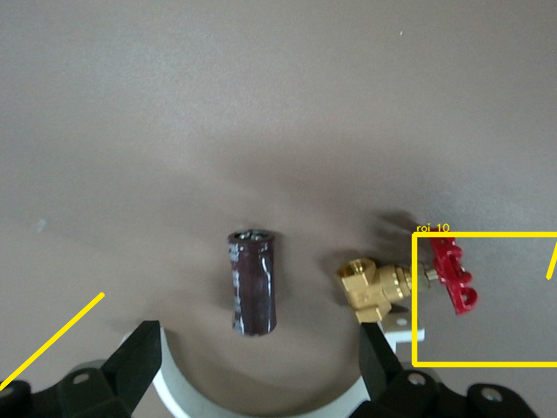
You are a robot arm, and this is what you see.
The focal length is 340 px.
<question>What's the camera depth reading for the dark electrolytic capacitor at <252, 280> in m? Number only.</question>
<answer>0.203</answer>
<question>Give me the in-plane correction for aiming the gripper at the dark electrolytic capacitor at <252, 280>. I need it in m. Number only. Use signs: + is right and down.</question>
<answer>-0.007, -0.018</answer>
